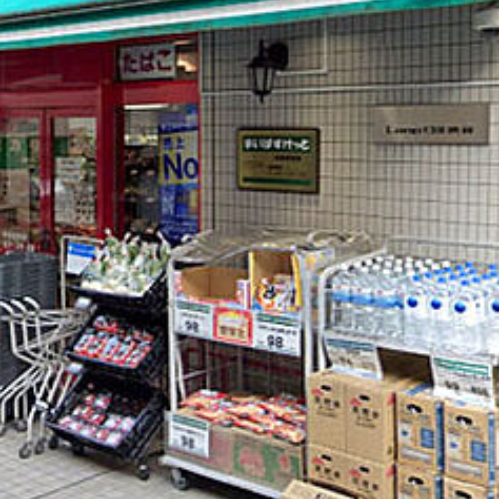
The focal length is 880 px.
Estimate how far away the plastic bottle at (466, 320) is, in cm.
443.4
